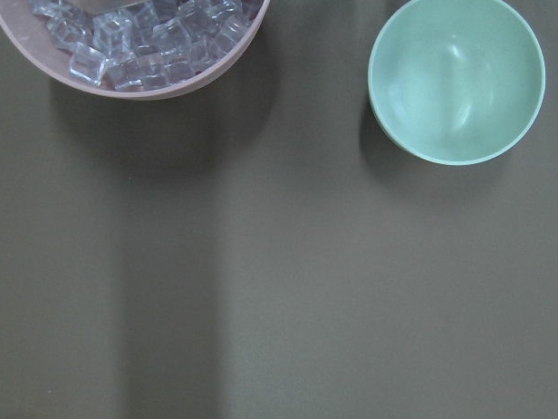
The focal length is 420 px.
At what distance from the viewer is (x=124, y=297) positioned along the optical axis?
0.370 m

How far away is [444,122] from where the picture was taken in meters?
0.363

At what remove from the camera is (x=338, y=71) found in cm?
36.8

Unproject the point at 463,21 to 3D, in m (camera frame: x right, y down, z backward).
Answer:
(0.150, -0.153, -0.337)

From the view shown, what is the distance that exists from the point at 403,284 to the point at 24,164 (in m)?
0.349

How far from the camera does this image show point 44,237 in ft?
1.210

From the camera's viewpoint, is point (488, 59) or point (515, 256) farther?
point (515, 256)

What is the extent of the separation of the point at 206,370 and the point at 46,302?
152 mm

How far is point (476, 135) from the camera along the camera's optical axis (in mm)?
349

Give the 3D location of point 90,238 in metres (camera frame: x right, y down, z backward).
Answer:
(-0.166, 0.025, -0.369)

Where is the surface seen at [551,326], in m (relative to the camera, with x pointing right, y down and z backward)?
(0.242, 0.104, -0.371)

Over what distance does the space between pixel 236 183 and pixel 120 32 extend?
5.81 inches

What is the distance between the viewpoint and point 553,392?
1.219 feet

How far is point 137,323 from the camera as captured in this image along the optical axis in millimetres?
370

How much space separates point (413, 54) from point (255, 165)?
0.544 ft

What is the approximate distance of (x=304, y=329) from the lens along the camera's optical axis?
370 mm

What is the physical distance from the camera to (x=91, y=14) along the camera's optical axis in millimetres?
302

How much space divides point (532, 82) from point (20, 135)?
1.400ft

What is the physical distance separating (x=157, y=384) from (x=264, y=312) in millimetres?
113
